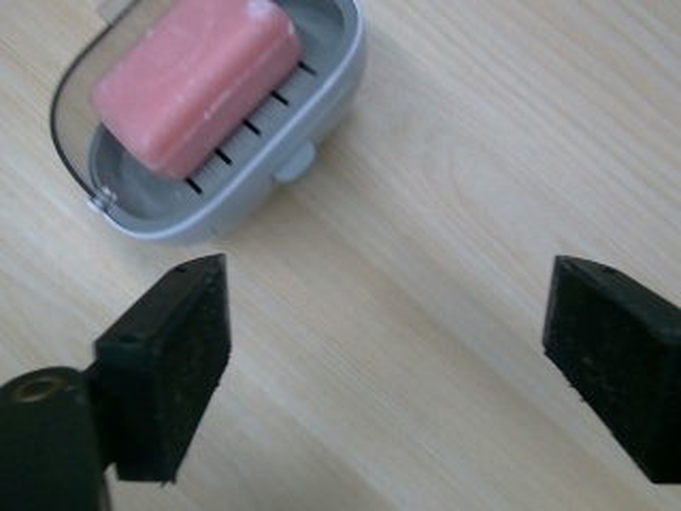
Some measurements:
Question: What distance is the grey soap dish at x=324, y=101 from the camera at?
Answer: 0.179 metres

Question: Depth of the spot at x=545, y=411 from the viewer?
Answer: 0.222 metres

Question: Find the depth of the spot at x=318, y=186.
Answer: 0.227 metres

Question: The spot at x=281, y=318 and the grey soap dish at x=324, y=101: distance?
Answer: 0.103 metres

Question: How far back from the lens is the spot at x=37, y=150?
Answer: 0.229 metres

